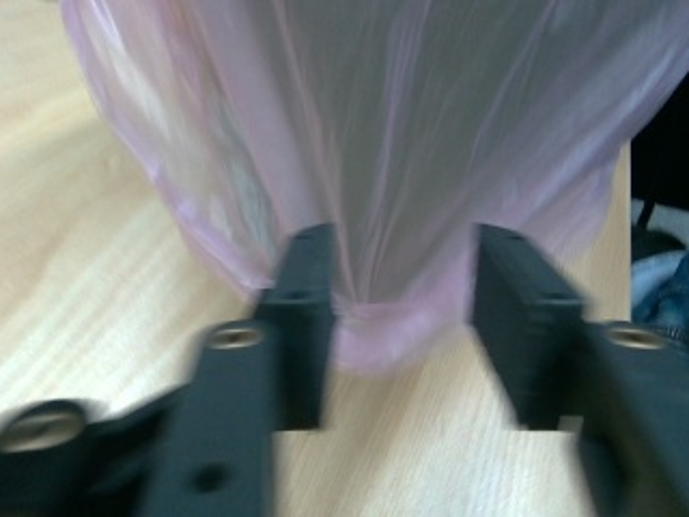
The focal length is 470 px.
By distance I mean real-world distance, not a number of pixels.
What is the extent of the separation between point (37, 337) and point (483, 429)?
6.72 inches

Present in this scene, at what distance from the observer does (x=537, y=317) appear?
0.251 feet

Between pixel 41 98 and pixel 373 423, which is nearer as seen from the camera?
pixel 373 423

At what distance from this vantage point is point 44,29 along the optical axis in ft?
1.232

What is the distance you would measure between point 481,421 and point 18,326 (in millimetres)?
179

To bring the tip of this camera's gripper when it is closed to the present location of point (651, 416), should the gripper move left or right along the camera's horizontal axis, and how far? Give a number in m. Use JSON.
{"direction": "right", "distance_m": 0.022}

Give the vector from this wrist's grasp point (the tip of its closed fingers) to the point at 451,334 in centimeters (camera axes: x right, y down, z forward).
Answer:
(3.1, 2.6, 8.8)

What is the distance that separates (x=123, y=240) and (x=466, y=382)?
0.164 metres

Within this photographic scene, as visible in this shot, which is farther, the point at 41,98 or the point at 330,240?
the point at 41,98

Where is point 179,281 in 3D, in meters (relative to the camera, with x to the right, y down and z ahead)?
(-0.072, 0.010, 0.208)

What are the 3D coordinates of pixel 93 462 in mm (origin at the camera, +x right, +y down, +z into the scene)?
(-32, 26, 61)

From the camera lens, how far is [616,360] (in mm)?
65

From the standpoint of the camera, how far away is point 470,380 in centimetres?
18.7

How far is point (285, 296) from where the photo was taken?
84 mm

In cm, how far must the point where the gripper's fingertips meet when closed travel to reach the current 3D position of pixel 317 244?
2.5

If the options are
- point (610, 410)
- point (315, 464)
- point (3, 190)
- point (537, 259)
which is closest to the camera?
point (610, 410)

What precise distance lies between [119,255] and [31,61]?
0.711 ft

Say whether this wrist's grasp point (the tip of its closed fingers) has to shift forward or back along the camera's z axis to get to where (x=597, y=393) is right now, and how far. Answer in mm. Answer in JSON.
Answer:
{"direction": "back", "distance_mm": 46}

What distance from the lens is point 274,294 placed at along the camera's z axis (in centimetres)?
8.5

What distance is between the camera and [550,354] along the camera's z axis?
0.079 metres

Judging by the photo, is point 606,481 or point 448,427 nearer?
point 606,481

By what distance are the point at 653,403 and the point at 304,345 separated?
0.053 metres

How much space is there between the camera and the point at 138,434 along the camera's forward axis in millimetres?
67

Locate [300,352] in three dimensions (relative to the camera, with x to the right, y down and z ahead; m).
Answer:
(-0.008, 0.016, 0.082)

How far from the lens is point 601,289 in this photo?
23.6cm

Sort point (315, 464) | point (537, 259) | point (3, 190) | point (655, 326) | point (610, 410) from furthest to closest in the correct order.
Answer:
point (655, 326)
point (3, 190)
point (315, 464)
point (537, 259)
point (610, 410)

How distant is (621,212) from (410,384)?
0.662 ft
